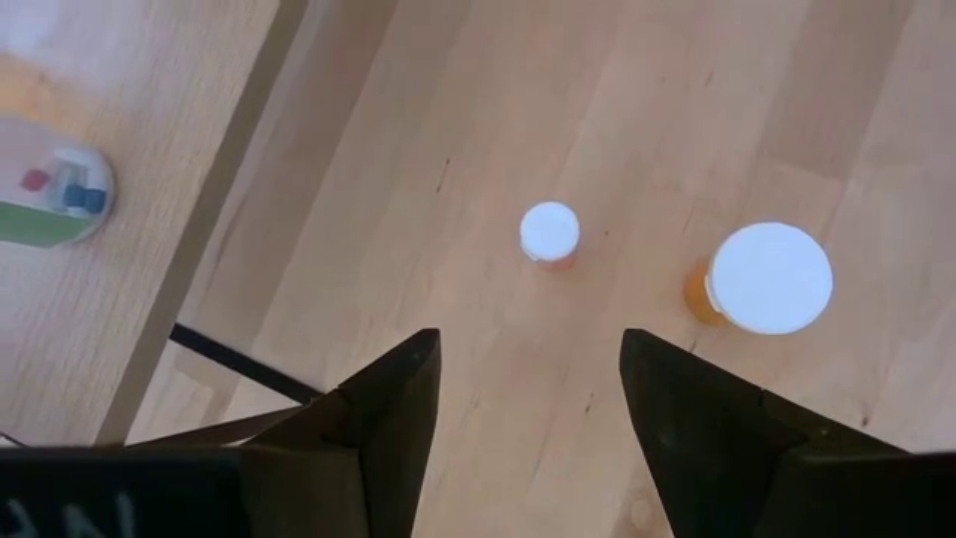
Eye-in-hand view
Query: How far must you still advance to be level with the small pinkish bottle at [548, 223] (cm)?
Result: The small pinkish bottle at [548, 223]: 11.9 centimetres.
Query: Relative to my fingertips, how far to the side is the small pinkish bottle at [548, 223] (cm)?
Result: 2.0 centimetres right.
